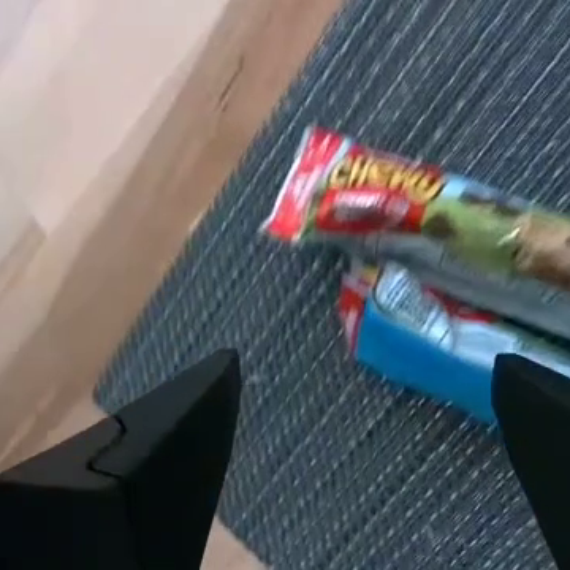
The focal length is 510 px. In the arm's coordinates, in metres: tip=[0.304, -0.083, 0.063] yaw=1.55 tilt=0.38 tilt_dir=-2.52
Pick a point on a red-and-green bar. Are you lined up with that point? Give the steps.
Red-and-green bar: pixel (501, 252)
Going straight down, the gripper lands at: (398, 348)
Gap right in the image ≈ 0.027 m
Gap up in the image ≈ 0.028 m
Image right, in the arm's axes = (cos(yaw), sin(yaw)) = (cos(1.55), sin(1.55)) = (0.021, 1.000)
Image up, in the arm's axes = (-sin(yaw), cos(yaw)) = (-1.000, 0.021)
Move = gap right * image right + gap up * image up = 0.027 * (0.021, 1.000) + 0.028 * (-1.000, 0.021) = (-0.027, 0.028) m
Goal = tip + move = (0.304, -0.083) + (-0.027, 0.028) = (0.277, -0.055) m
Length of the move = sqrt((-0.027)^2 + 0.028^2) = 0.039 m
Lined up (within 0.02 m)? 0.039 >= 0.02, so no
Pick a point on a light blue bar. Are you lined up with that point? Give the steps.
Light blue bar: pixel (455, 349)
Going straight down, the gripper lands at: (398, 348)
Gap right in the image ≈ 0.016 m
Gap up in the image ≈ 0.001 m
Image right, in the arm's axes = (cos(yaw), sin(yaw)) = (cos(1.55), sin(1.55)) = (0.021, 1.000)
Image up, in the arm's axes = (-sin(yaw), cos(yaw)) = (-1.000, 0.021)
Move = gap right * image right + gap up * image up = 0.016 * (0.021, 1.000) + 0.001 * (-1.000, 0.021) = (-0.001, 0.016) m
Goal = tip + move = (0.304, -0.083) + (-0.001, 0.016) = (0.303, -0.067) m
Length of the move = sqrt((-0.001)^2 + 0.016^2) = 0.016 m
Lined up (within 0.02 m)? 0.016 < 0.02, so yes
